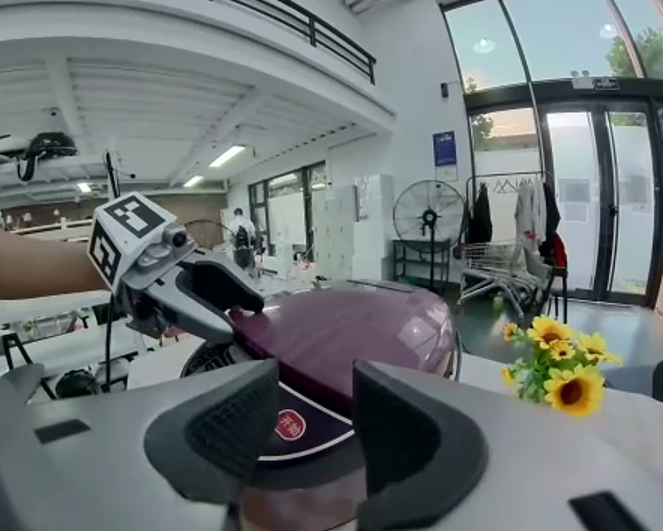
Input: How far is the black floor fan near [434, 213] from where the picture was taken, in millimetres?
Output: Roughly 2255 millimetres.
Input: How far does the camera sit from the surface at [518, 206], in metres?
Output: I'd say 2.233 metres.
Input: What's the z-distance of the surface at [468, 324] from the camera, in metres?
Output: Its depth is about 2.059 metres.
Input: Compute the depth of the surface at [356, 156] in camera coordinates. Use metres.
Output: Depth: 3.581 metres.
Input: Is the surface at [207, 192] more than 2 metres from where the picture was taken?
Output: yes
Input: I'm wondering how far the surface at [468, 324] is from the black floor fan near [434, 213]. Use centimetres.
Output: Just about 118.0 centimetres.
